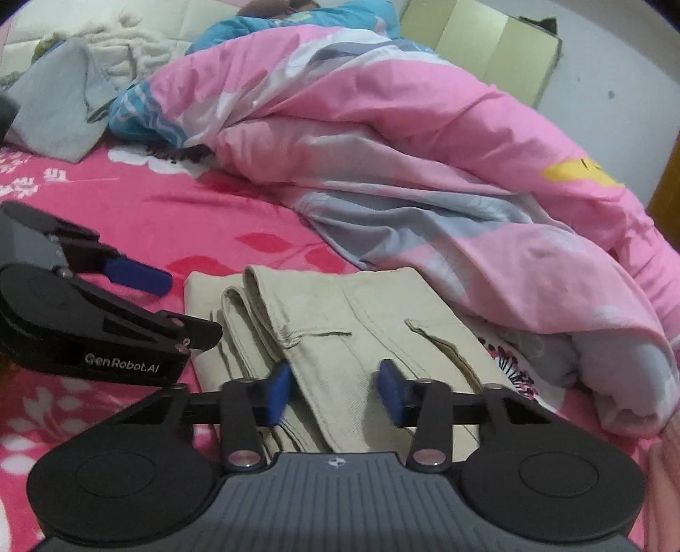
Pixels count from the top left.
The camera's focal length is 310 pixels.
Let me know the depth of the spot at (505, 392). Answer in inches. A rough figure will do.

Around 3in

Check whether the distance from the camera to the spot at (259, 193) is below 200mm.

No

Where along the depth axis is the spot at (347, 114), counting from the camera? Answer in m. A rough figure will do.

Around 0.32m

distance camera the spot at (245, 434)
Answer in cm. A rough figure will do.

Around 7cm

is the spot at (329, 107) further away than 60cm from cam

No

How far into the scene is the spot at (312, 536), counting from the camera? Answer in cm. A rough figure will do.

Around 4cm

